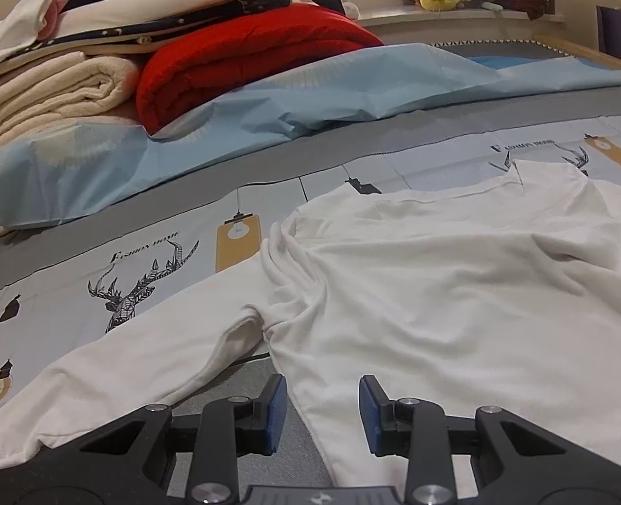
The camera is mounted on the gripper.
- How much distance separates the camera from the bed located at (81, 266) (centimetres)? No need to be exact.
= 55
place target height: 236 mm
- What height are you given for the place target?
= 236 mm
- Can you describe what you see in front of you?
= A white long-sleeved garment is spread out on a surface with a deer-head print, with folded bedding piled behind it and my two gripper jaws in the foreground.
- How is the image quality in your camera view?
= Fairly clear, slightly soft
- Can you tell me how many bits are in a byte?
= Eight bits
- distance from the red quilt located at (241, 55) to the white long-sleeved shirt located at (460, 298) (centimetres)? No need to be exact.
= 66
